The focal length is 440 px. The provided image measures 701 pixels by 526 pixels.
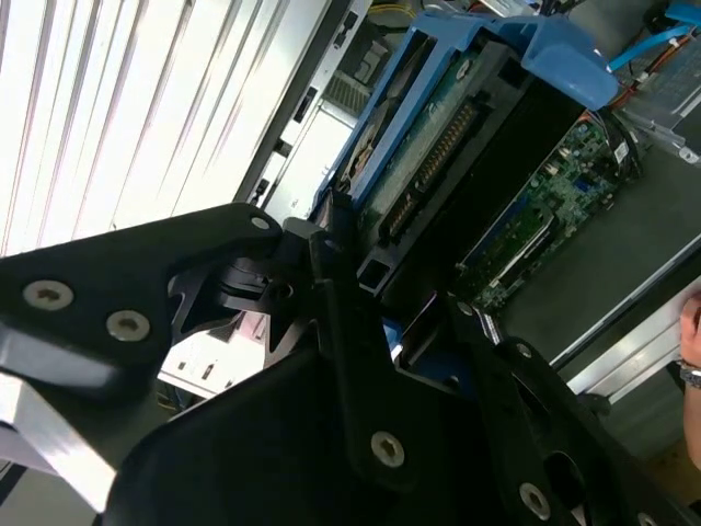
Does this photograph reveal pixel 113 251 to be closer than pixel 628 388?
Yes

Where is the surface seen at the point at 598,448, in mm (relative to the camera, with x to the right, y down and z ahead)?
(53, 40, 91)

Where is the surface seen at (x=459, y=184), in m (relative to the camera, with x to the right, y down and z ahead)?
(0.030, -0.021, 0.118)

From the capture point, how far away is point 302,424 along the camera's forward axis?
69mm

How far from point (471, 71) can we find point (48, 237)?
0.628 m

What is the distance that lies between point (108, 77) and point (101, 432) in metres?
0.509

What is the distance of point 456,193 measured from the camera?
11.9 centimetres

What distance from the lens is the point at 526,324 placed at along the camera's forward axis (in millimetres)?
499

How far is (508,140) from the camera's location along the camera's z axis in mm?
111

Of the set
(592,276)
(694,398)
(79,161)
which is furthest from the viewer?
(694,398)

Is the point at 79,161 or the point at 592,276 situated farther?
the point at 79,161

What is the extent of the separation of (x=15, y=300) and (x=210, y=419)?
3.4 centimetres

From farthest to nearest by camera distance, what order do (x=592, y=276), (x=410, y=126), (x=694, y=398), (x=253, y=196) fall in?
(x=694, y=398) → (x=592, y=276) → (x=253, y=196) → (x=410, y=126)

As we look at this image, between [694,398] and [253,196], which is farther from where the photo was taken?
[694,398]

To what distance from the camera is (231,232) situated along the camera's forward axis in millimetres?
101

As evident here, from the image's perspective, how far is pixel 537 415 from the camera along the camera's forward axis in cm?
10.2

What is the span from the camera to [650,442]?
6.758ft

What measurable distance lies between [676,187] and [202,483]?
0.486 meters

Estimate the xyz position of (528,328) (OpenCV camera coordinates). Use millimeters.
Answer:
(205, 77, 494)

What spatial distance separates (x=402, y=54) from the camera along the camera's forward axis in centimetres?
18.0

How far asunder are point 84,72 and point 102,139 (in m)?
0.072

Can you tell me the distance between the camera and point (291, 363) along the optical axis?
3.12 inches

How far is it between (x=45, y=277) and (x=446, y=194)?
9.3cm
